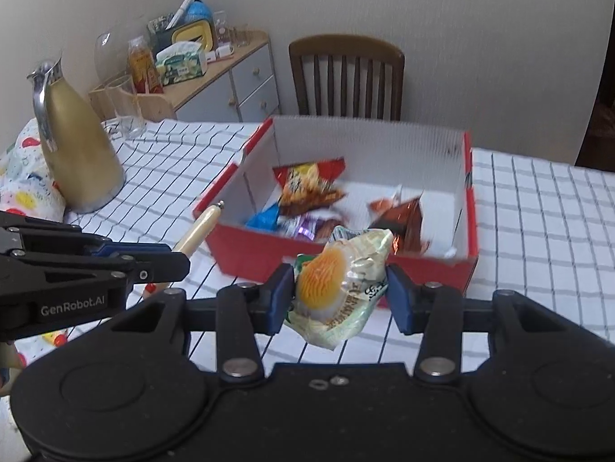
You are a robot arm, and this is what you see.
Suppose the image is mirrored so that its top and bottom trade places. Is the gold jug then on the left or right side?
left
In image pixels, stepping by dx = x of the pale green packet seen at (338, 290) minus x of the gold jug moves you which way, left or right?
right
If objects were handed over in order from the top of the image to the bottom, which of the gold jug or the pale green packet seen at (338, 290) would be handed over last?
the pale green packet
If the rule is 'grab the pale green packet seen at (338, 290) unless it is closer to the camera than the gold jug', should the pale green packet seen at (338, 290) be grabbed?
no
